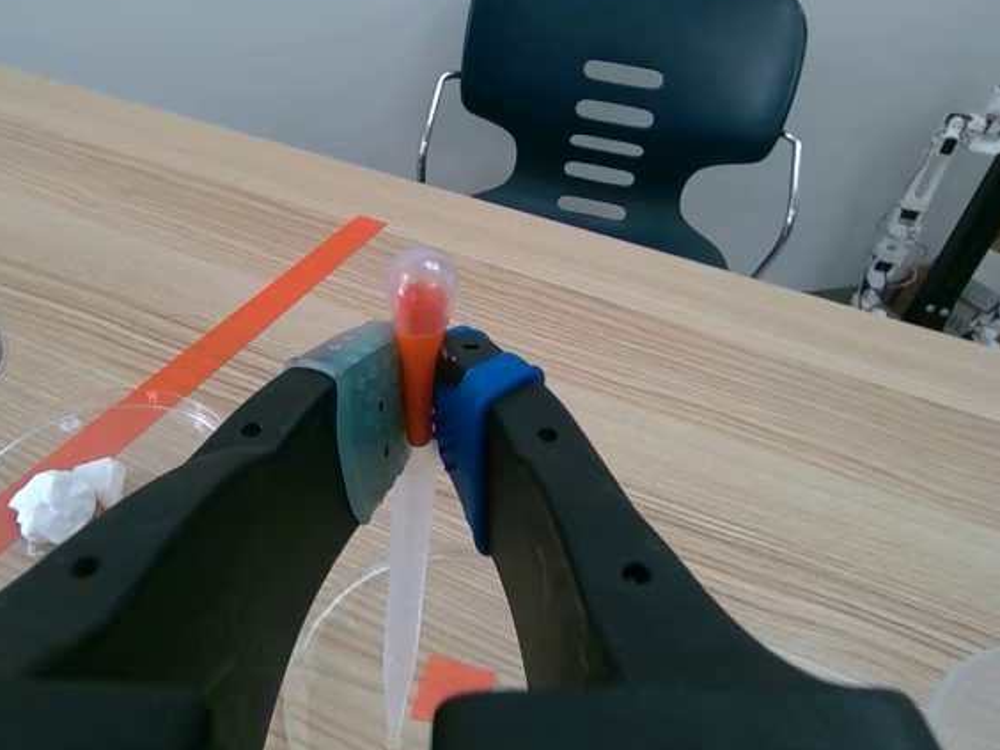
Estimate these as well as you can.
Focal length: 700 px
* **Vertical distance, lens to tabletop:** 209 mm
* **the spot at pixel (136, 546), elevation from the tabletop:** 150 mm
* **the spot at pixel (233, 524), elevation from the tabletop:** 144 mm
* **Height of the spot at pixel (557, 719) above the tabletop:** 163 mm
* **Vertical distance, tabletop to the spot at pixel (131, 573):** 150 mm
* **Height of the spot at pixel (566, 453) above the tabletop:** 149 mm
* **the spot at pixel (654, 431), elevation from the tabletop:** 0 mm
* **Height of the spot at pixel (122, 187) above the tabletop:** 0 mm
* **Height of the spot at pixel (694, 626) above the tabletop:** 156 mm
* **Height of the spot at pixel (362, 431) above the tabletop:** 132 mm
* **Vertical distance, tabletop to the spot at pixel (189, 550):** 147 mm
